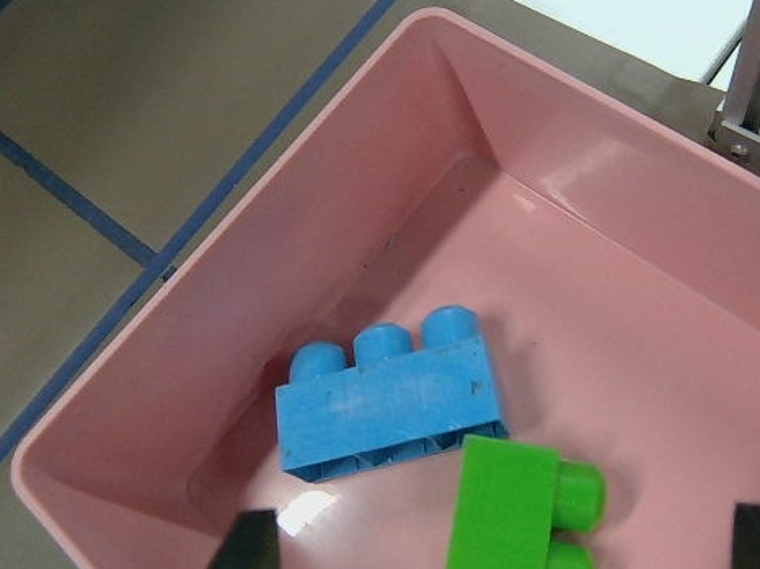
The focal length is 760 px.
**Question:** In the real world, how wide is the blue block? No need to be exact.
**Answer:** That'd be about 60 mm.

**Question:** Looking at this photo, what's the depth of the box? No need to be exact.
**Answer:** Estimated at 342 mm.

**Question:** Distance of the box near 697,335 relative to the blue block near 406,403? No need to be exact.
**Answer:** They're about 134 mm apart.

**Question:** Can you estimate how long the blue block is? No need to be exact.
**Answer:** Around 95 mm long.

